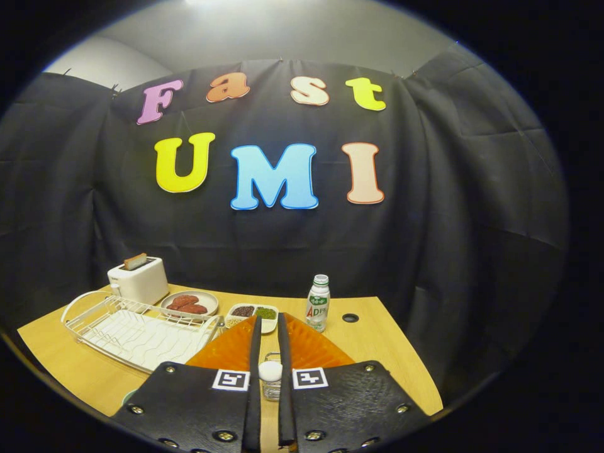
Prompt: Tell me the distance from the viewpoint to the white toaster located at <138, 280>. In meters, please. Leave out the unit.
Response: 0.472

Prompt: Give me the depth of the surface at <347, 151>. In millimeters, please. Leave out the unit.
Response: 809

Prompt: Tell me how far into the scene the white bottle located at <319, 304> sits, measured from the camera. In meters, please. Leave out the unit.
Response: 0.480

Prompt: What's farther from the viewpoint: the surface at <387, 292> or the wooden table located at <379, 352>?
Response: surface at <387, 292>

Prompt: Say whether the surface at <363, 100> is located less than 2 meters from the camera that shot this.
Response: Yep.

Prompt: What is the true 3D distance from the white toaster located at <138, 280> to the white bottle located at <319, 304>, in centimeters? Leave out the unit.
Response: 55.0

